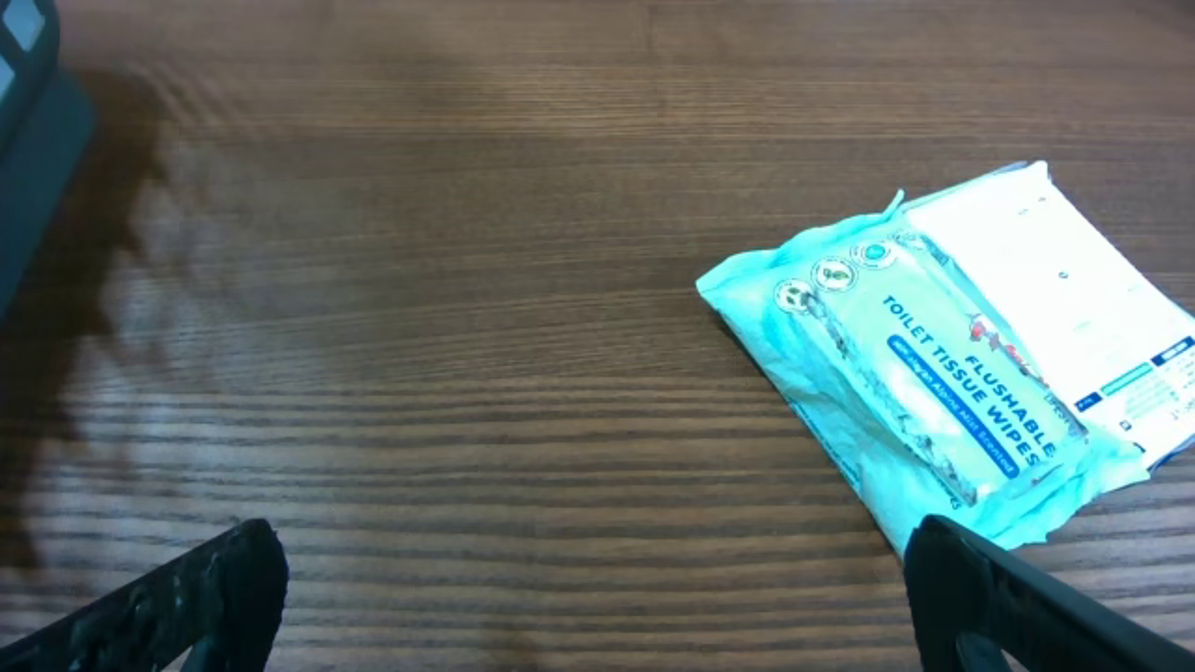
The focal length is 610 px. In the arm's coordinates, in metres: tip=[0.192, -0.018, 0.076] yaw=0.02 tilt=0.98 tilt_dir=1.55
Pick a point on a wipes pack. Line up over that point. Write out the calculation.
Wipes pack: pixel (927, 318)
Where the gripper would land: (574, 612)
Gap right in the image ≈ 0.108 m
Gap up in the image ≈ 0.081 m
Image right, in the arm's axes = (cos(yaw), sin(yaw)) = (cos(0.02), sin(0.02)) = (1.000, 0.020)
Image up, in the arm's axes = (-sin(yaw), cos(yaw)) = (-0.020, 1.000)
Move = gap right × image right + gap up × image up = 0.108 × (1.000, 0.020) + 0.081 × (-0.020, 1.000) = (0.106, 0.083) m
Goal = tip + move = (0.192, -0.018) + (0.106, 0.083) = (0.298, 0.065) m
Length of the move = √(0.106² + 0.083²) = 0.135 m
Already lined up (within 0.02 m)? 0.135 ≥ 0.02, so no
